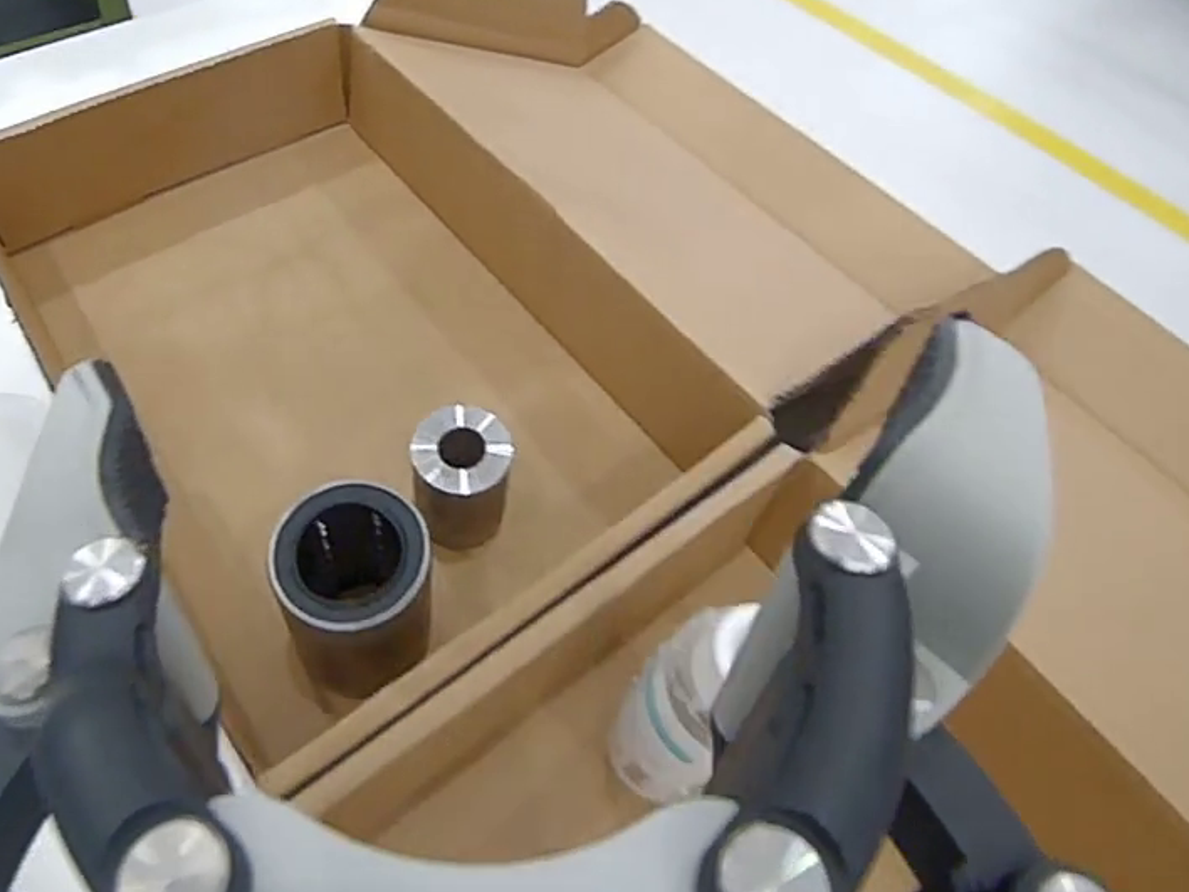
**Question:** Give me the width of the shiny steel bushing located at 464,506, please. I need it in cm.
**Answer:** 3.6 centimeters

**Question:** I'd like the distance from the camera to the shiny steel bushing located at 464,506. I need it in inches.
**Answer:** 11.8 inches

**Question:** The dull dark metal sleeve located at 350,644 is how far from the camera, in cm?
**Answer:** 25.3 centimeters

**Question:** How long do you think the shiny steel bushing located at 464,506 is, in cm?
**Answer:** 5.9 centimeters

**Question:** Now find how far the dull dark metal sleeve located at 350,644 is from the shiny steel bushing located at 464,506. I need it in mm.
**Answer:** 66 millimeters

